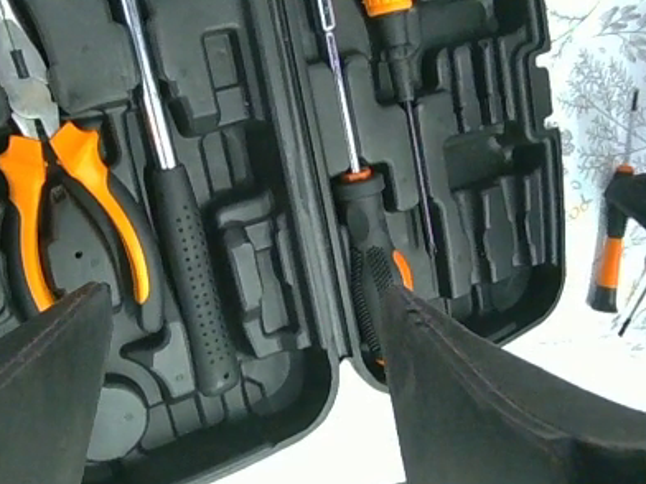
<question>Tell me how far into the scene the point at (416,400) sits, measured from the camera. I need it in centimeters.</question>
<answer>12.1 centimeters.</answer>
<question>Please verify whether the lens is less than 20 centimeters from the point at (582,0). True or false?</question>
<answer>False.</answer>
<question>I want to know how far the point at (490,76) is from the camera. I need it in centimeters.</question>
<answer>33.3 centimeters.</answer>
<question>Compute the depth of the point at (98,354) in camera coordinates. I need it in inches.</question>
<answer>5.3 inches.</answer>
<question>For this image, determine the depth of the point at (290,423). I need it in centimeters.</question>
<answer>31.1 centimeters.</answer>
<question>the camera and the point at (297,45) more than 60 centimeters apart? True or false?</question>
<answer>False.</answer>
